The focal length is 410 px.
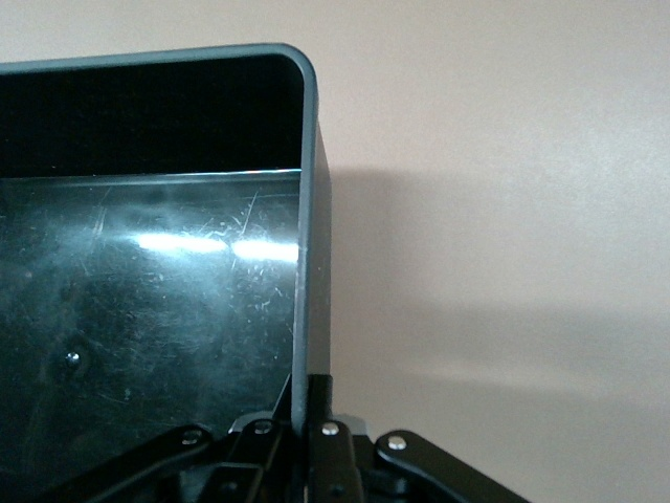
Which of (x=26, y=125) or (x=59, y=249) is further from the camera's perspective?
(x=59, y=249)

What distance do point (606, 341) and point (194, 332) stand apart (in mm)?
237

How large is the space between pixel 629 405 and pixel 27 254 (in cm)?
36.8

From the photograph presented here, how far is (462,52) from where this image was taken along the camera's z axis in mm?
230

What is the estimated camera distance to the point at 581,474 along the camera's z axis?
0.781 ft

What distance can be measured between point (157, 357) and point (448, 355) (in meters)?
0.17

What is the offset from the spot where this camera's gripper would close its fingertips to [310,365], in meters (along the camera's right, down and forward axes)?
(0.002, -0.024, -0.033)

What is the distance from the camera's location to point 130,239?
235 mm

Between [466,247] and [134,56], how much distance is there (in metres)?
0.19

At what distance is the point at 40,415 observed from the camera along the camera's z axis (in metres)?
0.23

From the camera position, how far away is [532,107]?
0.750 ft

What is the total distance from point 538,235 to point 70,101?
0.771 feet

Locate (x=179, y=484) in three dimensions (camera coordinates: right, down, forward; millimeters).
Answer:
(-40, 59, 102)

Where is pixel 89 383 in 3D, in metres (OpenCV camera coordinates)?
(-0.144, 0.075, 0.233)

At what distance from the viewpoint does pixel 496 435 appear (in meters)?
0.24

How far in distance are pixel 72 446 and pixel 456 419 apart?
224 mm

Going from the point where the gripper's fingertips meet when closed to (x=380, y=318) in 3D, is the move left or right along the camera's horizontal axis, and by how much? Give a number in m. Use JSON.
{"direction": "right", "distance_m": 0.036}

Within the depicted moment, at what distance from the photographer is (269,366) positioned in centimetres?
21.9

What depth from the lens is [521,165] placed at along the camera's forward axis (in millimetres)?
231

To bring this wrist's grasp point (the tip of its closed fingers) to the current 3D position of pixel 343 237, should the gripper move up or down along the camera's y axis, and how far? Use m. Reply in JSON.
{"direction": "up", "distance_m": 0.069}

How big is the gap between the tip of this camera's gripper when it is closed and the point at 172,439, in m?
0.06

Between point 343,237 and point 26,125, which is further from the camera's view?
point 343,237

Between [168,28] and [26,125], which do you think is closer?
[26,125]

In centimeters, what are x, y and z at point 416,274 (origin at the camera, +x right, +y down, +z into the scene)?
(4.6, 1.2, 23.8)

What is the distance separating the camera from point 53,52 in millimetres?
246
